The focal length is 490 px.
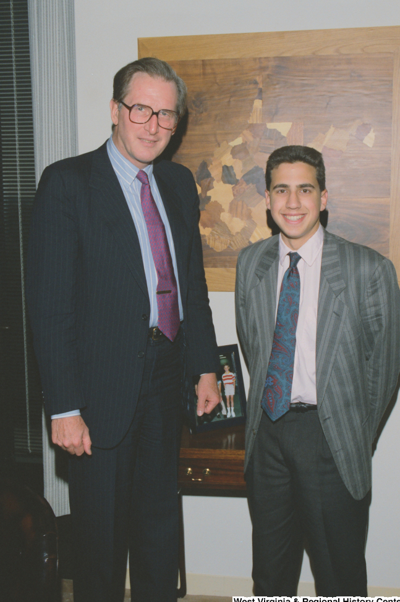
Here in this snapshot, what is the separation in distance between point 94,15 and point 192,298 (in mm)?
1321

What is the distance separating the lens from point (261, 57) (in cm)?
203

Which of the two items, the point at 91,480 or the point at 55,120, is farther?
the point at 55,120

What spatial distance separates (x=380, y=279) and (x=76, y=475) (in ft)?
3.88

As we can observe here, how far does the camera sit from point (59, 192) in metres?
1.51

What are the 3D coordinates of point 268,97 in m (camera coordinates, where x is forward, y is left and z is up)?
(2.04, -0.28, 0.84)

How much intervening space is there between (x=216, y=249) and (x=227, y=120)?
55cm

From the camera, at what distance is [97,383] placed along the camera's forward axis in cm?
157

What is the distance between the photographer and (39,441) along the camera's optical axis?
2521 millimetres

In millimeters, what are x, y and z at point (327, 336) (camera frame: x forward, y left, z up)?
(1605, -417, -115)

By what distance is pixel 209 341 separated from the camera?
1876 millimetres

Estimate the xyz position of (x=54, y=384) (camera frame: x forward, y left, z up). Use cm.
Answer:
(149, 44, -25)

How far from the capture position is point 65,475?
2289mm

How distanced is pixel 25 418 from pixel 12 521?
1558 millimetres

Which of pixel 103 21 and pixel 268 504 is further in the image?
pixel 103 21

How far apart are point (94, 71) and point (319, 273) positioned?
1349mm

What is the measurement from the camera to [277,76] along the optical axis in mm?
2026

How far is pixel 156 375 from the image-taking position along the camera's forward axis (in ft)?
5.43

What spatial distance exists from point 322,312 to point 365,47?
3.73 feet

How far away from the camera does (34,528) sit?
102 centimetres

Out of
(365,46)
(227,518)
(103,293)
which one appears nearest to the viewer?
(103,293)

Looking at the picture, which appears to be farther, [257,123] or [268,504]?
[257,123]

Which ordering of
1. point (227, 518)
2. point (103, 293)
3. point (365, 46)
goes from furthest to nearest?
point (227, 518) → point (365, 46) → point (103, 293)
